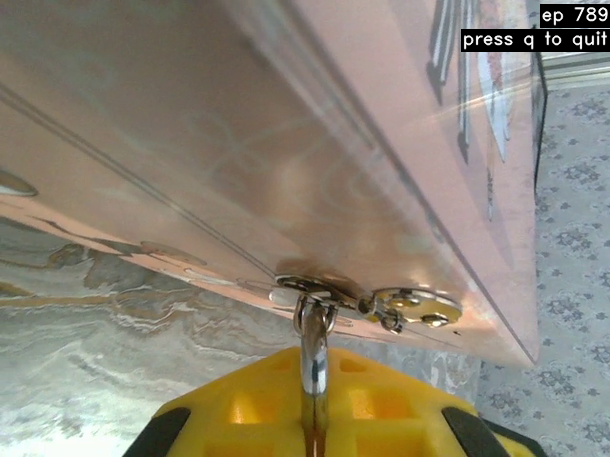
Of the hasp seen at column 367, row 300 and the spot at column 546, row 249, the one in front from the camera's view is the hasp seen at column 367, row 300.
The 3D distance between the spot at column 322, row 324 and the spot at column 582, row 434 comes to six hundred ninety-six millimetres.
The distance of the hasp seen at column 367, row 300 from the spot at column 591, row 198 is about seven hundred two millimetres.
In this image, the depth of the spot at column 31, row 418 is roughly one hundred seven millimetres.
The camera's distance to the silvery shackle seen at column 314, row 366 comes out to sixty-seven millimetres.
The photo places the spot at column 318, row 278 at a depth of seventy-nine millimetres.
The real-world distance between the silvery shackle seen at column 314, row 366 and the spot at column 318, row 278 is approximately nineteen millimetres.
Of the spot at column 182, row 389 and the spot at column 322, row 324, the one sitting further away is the spot at column 182, row 389.
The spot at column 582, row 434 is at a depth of five hundred fifty-six millimetres.
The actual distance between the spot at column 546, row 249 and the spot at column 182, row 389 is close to six hundred sixty-nine millimetres.
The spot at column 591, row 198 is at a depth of six hundred thirteen millimetres.
